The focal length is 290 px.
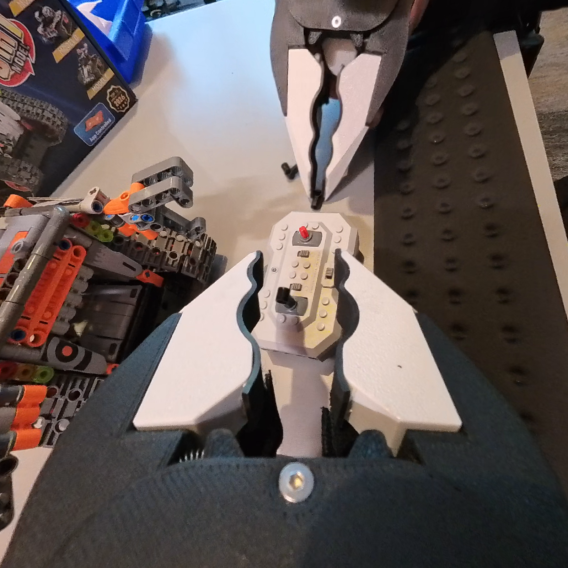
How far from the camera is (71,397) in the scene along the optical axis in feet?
0.567

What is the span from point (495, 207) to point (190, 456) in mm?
210

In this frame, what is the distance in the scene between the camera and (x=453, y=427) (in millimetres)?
60

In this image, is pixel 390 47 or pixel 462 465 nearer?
pixel 462 465

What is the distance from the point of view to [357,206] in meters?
0.237

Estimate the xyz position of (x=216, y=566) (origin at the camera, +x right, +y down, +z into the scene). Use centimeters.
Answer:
(-0.9, 4.0, 4.1)

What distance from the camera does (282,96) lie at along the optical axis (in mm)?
212

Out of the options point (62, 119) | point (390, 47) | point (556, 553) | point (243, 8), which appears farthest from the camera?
point (243, 8)

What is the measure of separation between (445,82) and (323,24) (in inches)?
4.69

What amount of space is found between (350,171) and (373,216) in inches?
2.12

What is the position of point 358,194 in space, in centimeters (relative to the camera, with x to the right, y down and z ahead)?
(6.4, -7.6, 24.1)

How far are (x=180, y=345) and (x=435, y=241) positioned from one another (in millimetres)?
169

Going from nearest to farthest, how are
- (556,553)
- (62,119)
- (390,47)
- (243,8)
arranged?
(556,553)
(390,47)
(62,119)
(243,8)

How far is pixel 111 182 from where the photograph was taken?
35.5 cm

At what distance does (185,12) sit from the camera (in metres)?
0.492

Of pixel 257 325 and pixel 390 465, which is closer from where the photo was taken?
pixel 390 465

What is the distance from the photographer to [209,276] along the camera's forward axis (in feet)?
0.835

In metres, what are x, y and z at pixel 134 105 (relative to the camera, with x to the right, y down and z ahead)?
(-0.209, -0.250, 0.414)

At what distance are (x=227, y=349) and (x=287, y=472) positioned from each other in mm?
37

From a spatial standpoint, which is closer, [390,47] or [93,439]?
[93,439]

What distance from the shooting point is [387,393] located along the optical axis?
0.067 meters

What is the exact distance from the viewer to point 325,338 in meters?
0.168

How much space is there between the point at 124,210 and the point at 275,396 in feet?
0.484
